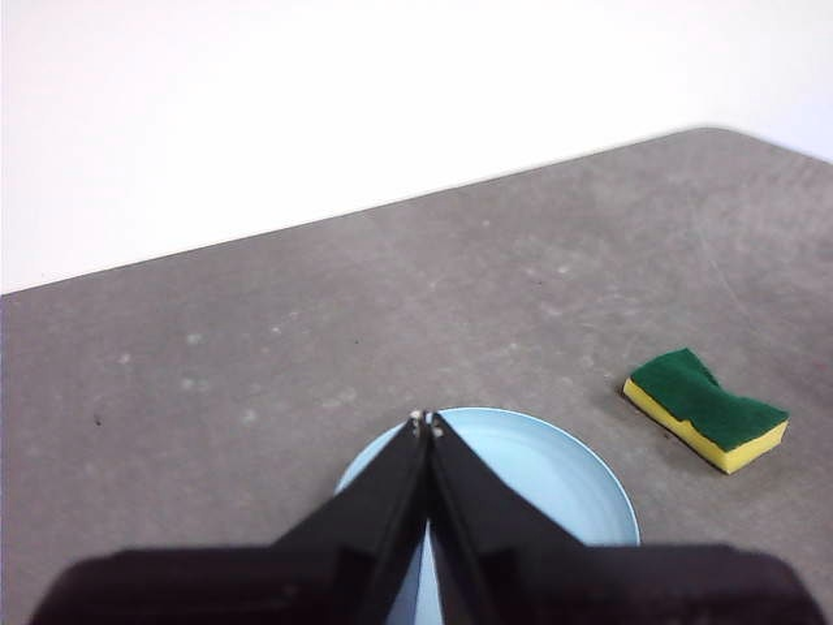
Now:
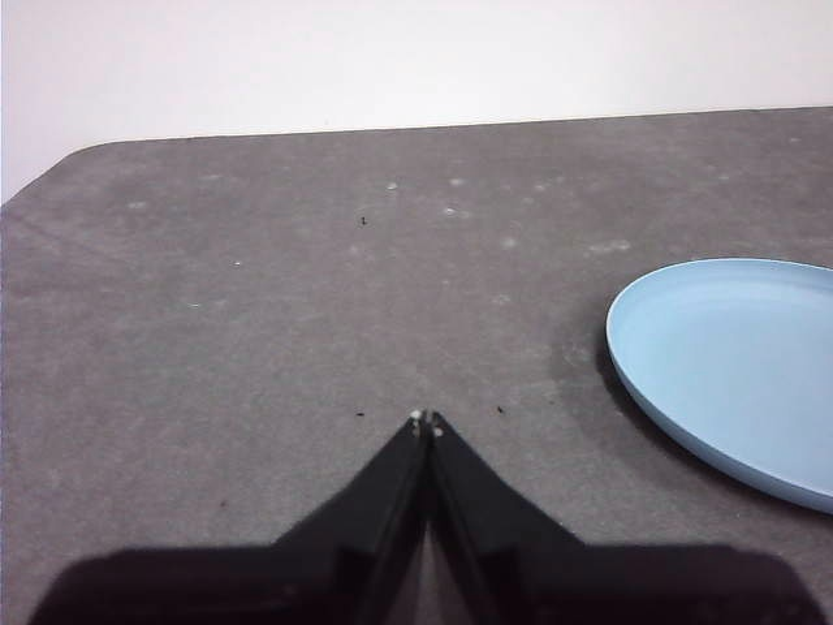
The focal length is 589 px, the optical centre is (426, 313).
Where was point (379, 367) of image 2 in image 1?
out of view
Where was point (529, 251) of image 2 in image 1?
[267, 426]
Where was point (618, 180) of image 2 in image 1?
[345, 308]
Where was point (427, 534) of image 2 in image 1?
on the gripper
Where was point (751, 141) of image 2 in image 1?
[452, 234]
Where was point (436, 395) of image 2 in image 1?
out of view
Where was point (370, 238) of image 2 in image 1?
[106, 448]
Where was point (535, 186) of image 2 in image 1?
[270, 332]
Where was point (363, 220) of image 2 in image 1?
[96, 421]
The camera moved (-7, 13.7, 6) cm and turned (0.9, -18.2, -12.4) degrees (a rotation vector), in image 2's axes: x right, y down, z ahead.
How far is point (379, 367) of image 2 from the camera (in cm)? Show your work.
Match in image 1: out of view, so can't triangulate
Depth by eye ≈ 33.6 cm
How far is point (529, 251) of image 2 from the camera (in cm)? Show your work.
Match in image 1: (267, 426)
Lens distortion: small
Without the rotation = (267, 426) rotated by (-0.9, 18.2, 12.4) degrees = (436, 415)
Parallax in y = 415 - 251 = 164 px
Pixels from centre = 415 - 313 = 102 px
Depth = (focal length · move down - pixels from centre · move ahead) / parallax = (589 · 13.7 - 102 · 6) / 164 = (8069.3 - 612) / 164 = 7457.3 / 164 = 45.5 cm
